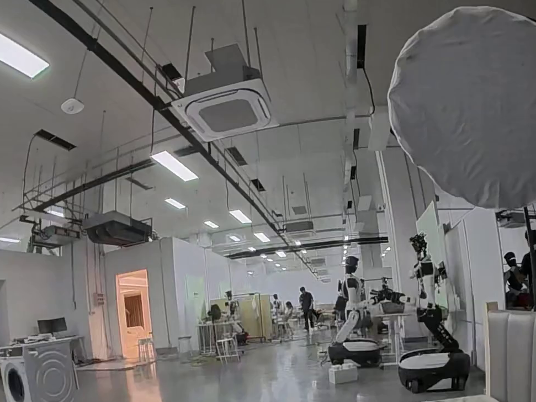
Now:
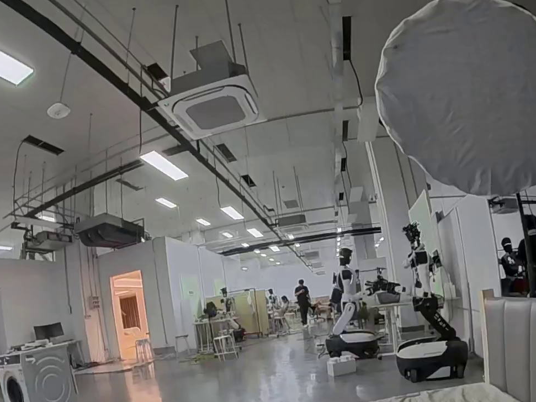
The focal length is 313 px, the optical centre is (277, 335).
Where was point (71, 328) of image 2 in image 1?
[74, 323]
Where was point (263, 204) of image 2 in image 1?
[271, 208]
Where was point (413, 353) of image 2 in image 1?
[415, 363]
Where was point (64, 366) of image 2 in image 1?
[66, 361]
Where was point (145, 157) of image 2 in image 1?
[156, 156]
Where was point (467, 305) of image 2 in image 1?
[471, 318]
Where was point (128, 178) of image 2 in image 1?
[138, 177]
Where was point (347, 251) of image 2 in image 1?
[353, 259]
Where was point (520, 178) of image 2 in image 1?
[529, 192]
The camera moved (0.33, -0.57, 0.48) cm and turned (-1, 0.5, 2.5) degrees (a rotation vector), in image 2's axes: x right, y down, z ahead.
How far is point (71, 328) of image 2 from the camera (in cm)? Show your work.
In image 1: (74, 323)
Lens distortion: too large to triangulate
Estimated depth ≈ 691.7 cm
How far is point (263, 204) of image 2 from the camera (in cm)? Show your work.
In image 1: (271, 208)
Lens distortion: too large to triangulate
Estimated depth ≈ 801.7 cm
